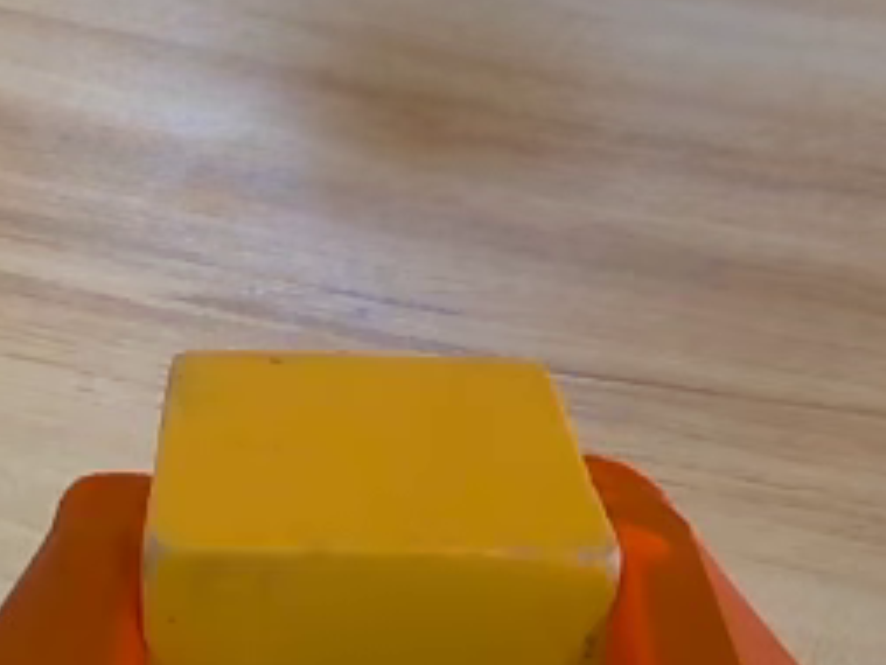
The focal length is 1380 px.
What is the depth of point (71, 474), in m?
0.261
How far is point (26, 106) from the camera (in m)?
0.231
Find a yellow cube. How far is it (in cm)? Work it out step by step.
Pixel: (379, 554)
Edge pixels: (145, 602), (607, 602)
Apparent size = 607 - 145 = 462 px
Physical size ≈ 4.0 cm
Distance = focal length * physical size / apparent size = 1380 * 4.0 / 462 = 11.9 cm
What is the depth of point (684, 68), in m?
0.220
